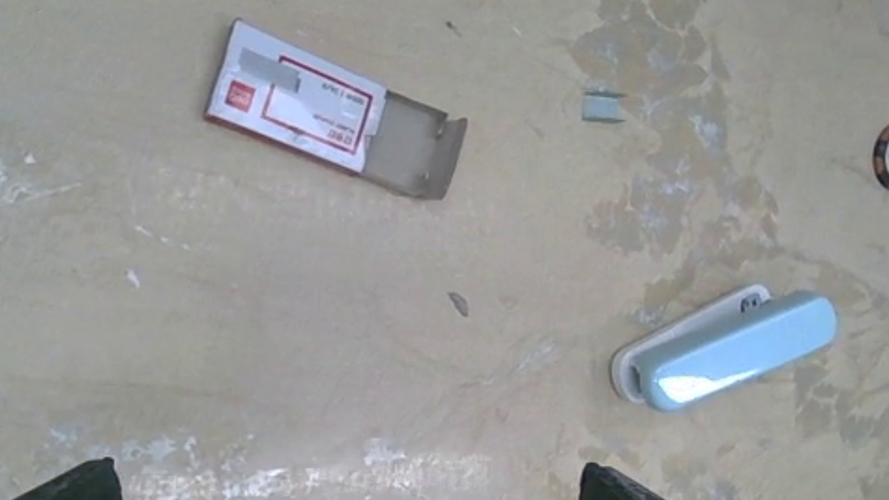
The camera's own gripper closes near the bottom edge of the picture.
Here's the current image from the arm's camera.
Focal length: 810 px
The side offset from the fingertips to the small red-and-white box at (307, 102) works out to 2.6 centimetres to the left.
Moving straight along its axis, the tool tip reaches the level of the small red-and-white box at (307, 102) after 21.5 centimetres.
